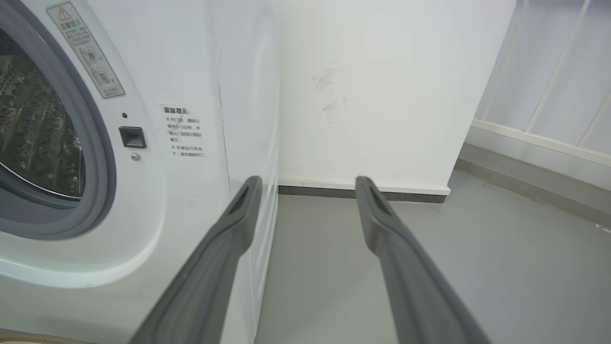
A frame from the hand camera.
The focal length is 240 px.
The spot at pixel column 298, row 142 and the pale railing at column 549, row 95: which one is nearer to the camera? the spot at pixel column 298, row 142
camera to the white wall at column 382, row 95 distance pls approximately 80.2 cm
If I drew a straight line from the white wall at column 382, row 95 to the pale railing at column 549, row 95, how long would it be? approximately 99.4 cm
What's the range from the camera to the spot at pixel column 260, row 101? approximately 39.3 cm
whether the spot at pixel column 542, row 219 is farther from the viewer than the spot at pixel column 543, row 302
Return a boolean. true
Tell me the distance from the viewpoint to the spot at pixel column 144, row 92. approximately 19.9 cm
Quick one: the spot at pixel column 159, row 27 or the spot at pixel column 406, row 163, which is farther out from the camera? the spot at pixel column 406, row 163
